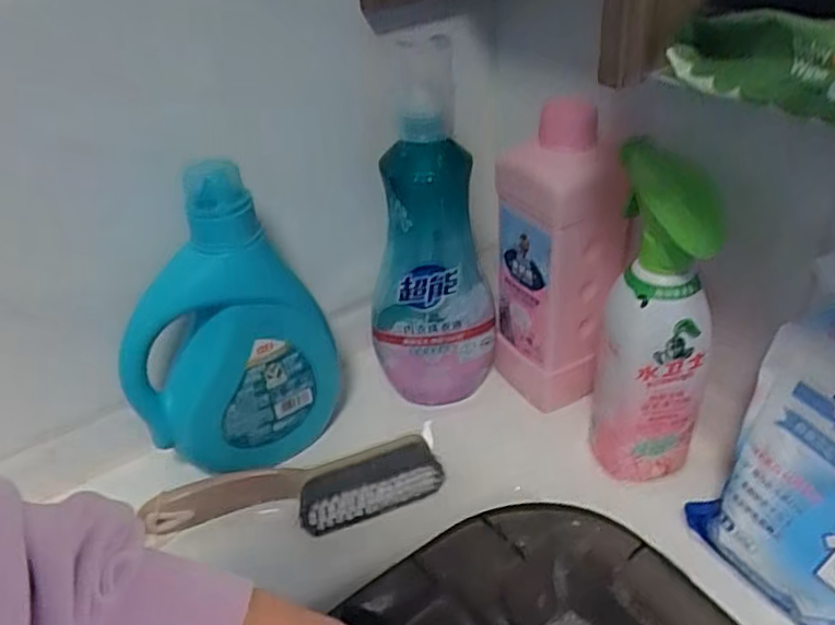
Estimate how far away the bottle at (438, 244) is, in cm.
53.9
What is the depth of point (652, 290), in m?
0.445
